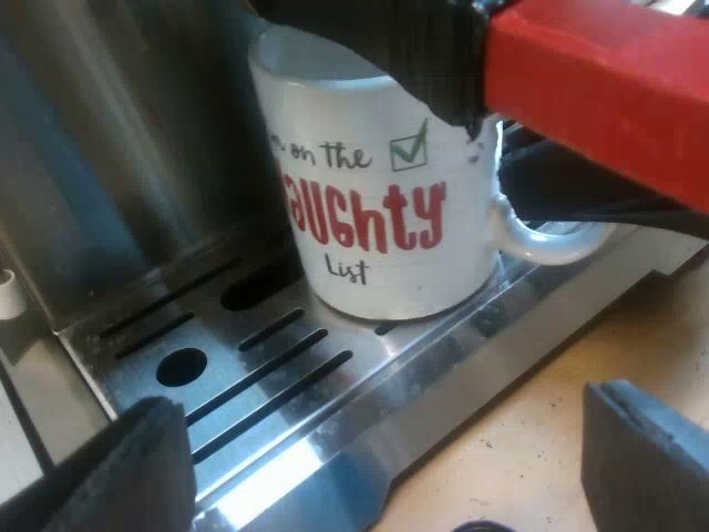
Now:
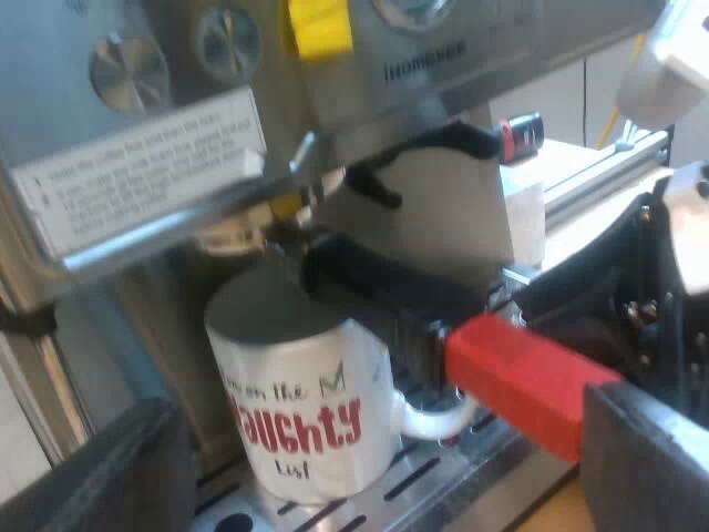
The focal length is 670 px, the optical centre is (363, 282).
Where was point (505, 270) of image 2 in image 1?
hidden
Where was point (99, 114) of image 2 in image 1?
out of view
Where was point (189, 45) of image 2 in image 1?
out of view
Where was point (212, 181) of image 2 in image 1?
out of view
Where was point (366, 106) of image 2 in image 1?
out of view
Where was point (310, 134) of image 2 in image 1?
out of view
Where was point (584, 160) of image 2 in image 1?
out of view
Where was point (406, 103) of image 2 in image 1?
out of view
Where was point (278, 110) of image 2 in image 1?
out of view
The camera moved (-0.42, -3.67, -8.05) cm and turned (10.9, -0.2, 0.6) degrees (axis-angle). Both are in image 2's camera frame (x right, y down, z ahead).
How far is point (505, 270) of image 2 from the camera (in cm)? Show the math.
Same point in image 1: hidden, so can't triangulate
Depth by eye ≈ 46.8 cm
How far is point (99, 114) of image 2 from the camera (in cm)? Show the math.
Same point in image 1: out of view, so can't triangulate
Depth by eye ≈ 16.8 cm
